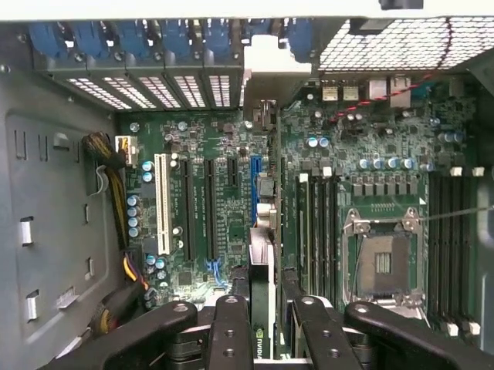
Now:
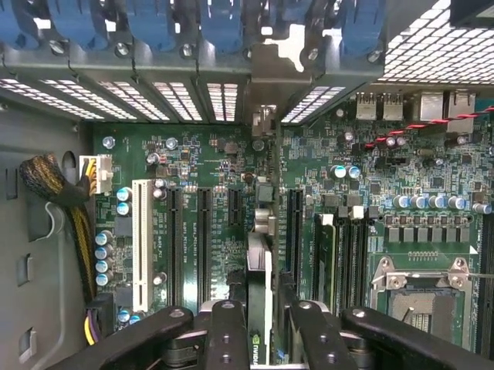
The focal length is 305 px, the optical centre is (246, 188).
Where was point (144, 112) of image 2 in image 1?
[163, 101]
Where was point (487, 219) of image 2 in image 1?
[431, 176]
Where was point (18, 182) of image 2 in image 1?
[79, 152]
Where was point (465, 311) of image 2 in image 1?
[417, 249]
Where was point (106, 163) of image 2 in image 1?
[134, 142]
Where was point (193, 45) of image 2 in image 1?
[200, 51]
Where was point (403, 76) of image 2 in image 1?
[351, 66]
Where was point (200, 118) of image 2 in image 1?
[204, 105]
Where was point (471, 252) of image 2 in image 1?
[420, 203]
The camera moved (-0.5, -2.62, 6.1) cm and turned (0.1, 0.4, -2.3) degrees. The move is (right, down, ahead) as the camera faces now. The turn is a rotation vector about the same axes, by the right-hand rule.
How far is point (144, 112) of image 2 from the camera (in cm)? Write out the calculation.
Same point in image 1: (163, 101)
Lens distortion: small
With the camera's turn undone = (163, 101) rotated by (-0.1, -0.4, 2.3) degrees = (164, 98)
Shift in x = 164 - 144 = 20 px
Pixels from centre = 164 - 246 = -82 px
Depth = (focal length × move right - pixels from centre × move ahead) / shift = (305 × (-0.5) - (-82) × 6.1) / 20 = (-152.5 - (-500.2)) / 20 = 347.7 / 20 = 17.4 cm
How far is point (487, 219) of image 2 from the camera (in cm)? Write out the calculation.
Same point in image 1: (431, 176)
Lens distortion: small
With the camera's turn undone = (431, 176) rotated by (-0.1, -0.4, 2.3) degrees = (428, 184)
Shift in x = 428 - 487 = -59 px
Pixels from centre = 428 - 246 = 182 px
Depth = (focal length × move right - pixels from centre × move ahead) / shift = (305 × (-0.5) - 182 × 6.1) / (-59) = (-152.5 - 1110.2) / (-59) = -1262.7 / (-59) = 21.4 cm
